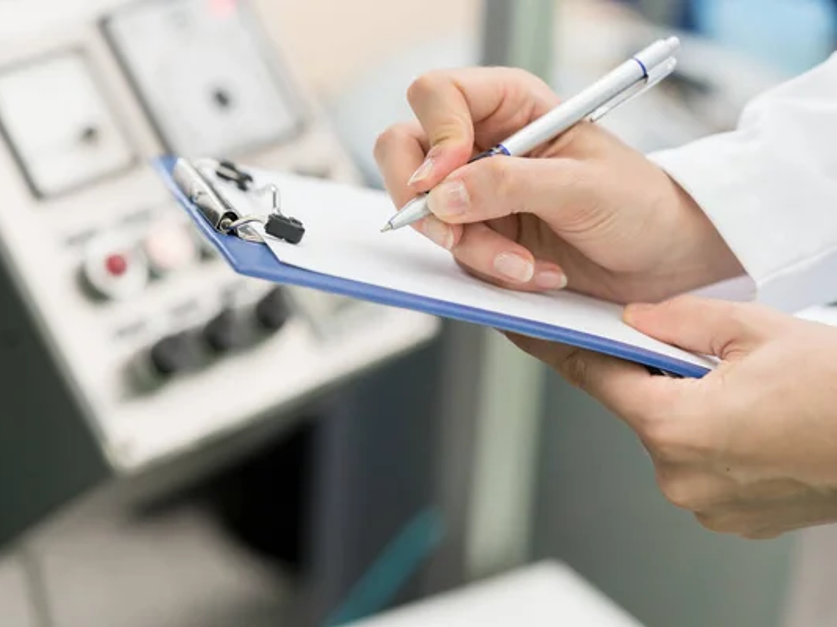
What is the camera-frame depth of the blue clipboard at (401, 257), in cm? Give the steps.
Edges: (212, 243), (709, 358)
Physical size across the line of sight: about 19.1 cm
Size in pixels = sqrt((709 - 212)^2 + (358 - 243)^2) = 510 px
Focal length: about 2270 px
Depth = focal length * physical size / size in pixels = 2270 * 19.1 / 510 = 85.0 cm
